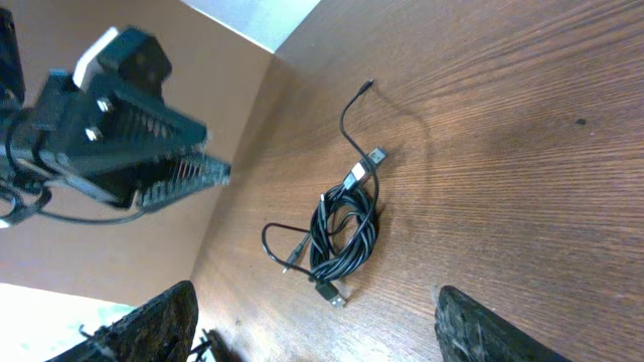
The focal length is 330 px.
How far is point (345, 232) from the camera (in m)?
0.329
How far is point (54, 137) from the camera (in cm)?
18.8
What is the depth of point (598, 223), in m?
0.152
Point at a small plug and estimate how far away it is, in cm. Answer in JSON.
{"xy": [325, 288], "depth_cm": 30.5}
